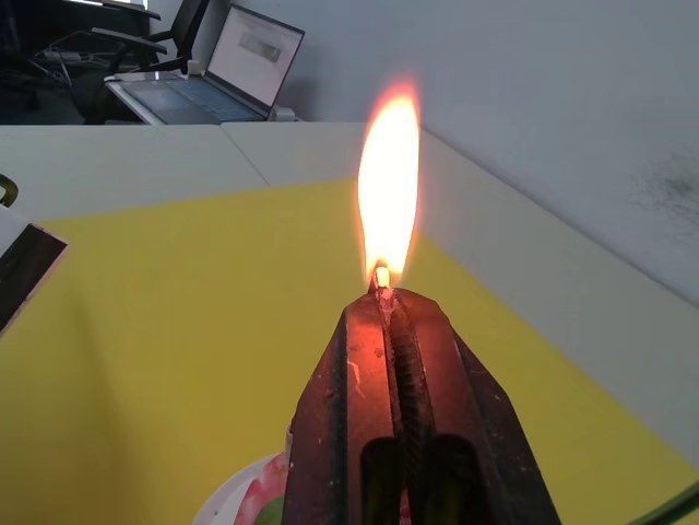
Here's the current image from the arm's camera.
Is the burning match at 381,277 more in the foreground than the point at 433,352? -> No.
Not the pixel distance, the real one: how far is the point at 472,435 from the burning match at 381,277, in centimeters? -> 4.7 centimeters.
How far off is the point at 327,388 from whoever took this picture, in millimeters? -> 67 millimeters.
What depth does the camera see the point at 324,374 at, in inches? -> 2.8 inches.
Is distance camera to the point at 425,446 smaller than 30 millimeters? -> No.
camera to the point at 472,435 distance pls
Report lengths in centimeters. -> 6.0 centimeters.
